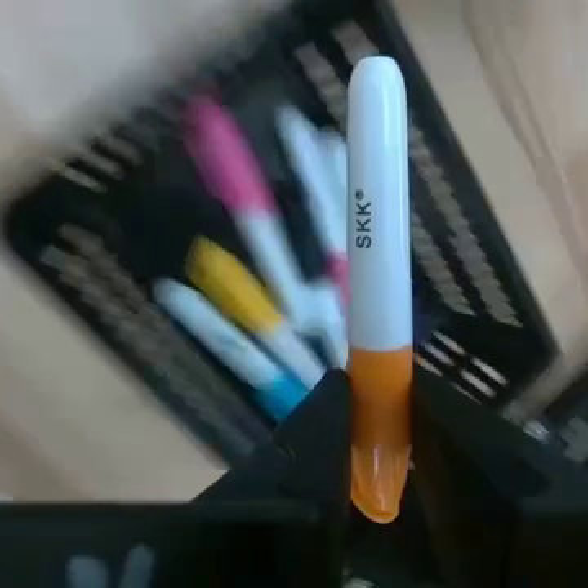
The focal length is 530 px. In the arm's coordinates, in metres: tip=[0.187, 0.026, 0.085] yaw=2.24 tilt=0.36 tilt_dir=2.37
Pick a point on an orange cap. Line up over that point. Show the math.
Orange cap: at (381, 400)
Where the gripper would land: (270, 276)
Offset right in the picture ≈ -0.006 m (measured parallel to the ground, though from here the point appears right of the landing spot)
Offset up in the picture ≈ 0.005 m (measured parallel to the ground, though from here the point appears below the landing spot)
Picture right, in the arm's axes = (cos(yaw), sin(yaw)) = (cos(2.24), sin(2.24)) = (-0.620, 0.784)
Picture up, in the arm's axes = (-sin(yaw), cos(yaw)) = (-0.784, -0.620)
Move = offset right × picture right + offset up × picture up = -0.006 × (-0.620, 0.784) + 0.005 × (-0.784, -0.620) = (0.000, -0.008) m
Goal = tip + move = (0.187, 0.026) + (0.000, -0.008) = (0.187, 0.018) m
Distance to move = √(0.000² + (-0.008)²) = 0.008 m
Already lined up (within 0.02 m)? 0.008 < 0.02, so yes
